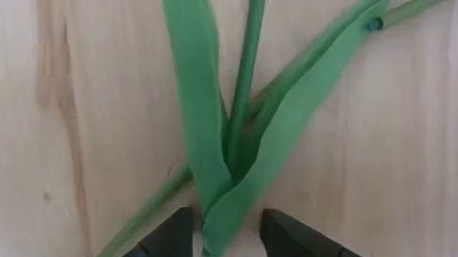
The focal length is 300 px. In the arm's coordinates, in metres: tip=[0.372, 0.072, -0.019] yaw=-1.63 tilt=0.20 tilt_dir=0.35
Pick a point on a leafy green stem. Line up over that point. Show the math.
Leafy green stem: pixel (221, 197)
Where the gripper would land: (233, 218)
Gap right in the image ≈ -0.005 m
Gap up in the image ≈ 0.012 m
Image right, in the arm's axes = (cos(yaw), sin(yaw)) = (cos(-1.63), sin(-1.63)) = (-0.059, -0.998)
Image up, in the arm's axes = (-sin(yaw), cos(yaw)) = (0.998, -0.059)
Move = gap right × image right + gap up × image up = -0.005 × (-0.059, -0.998) + 0.012 × (0.998, -0.059) = (0.012, 0.004) m
Goal = tip + move = (0.372, 0.072) + (0.012, 0.004) = (0.384, 0.076) m
Length of the move = √(0.012² + 0.004²) = 0.013 m
Lined up already (within 0.02 m)? 0.013 < 0.02, so yes
